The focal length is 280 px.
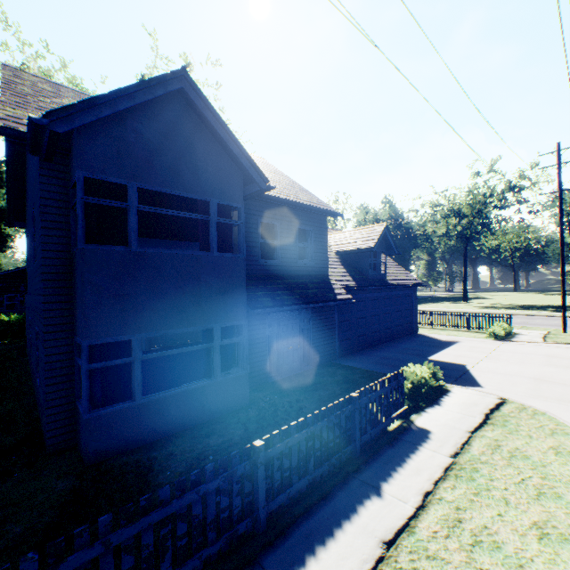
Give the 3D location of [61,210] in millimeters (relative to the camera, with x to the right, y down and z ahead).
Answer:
(-5155, -1711, 6559)

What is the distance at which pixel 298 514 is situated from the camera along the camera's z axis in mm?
4324

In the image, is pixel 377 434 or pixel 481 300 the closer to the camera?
pixel 377 434

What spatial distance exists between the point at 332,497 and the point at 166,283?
18.4ft

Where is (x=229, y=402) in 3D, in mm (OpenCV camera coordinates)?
(-1598, 3361, 8180)

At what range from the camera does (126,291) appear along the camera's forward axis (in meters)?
6.41

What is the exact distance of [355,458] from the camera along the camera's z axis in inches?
228

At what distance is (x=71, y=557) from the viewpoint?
105 inches

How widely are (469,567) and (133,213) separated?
8.24 m

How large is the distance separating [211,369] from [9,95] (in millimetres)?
8898

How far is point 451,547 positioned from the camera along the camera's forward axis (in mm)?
3721

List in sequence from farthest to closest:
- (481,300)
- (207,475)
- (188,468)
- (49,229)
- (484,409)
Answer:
(481,300)
(484,409)
(49,229)
(188,468)
(207,475)

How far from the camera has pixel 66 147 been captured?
6312 millimetres

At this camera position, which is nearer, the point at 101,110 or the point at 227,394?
the point at 101,110

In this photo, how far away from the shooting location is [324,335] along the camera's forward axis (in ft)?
42.7

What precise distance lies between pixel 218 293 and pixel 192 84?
5.27 m

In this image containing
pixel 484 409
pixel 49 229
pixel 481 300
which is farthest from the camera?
pixel 481 300

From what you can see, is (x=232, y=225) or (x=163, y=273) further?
(x=232, y=225)

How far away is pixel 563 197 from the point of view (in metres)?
68.4

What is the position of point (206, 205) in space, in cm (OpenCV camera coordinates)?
(-228, -231, 826)

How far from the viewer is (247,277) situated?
998 centimetres

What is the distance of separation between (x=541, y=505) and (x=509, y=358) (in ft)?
34.0

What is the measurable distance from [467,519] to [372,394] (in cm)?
252
